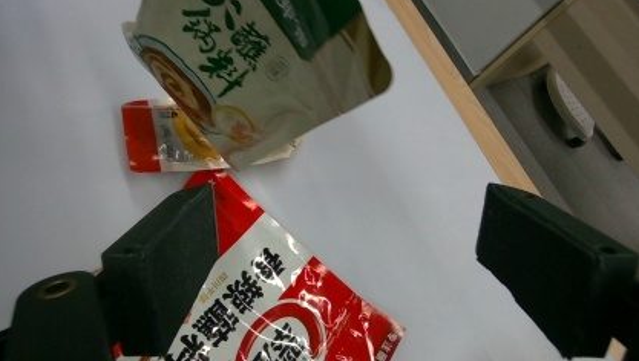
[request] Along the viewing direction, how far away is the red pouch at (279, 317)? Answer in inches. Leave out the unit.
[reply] 10.4
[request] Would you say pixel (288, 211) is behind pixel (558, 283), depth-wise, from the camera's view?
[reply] yes
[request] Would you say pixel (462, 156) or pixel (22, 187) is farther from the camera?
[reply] pixel (462, 156)
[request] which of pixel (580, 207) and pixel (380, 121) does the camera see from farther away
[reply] pixel (580, 207)
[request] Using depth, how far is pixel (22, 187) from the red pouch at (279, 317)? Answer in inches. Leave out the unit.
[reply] 8.4
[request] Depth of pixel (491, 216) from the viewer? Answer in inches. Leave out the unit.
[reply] 3.6
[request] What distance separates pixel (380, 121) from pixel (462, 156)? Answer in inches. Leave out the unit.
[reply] 4.6
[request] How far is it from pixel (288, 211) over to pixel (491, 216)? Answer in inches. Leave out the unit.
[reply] 9.0
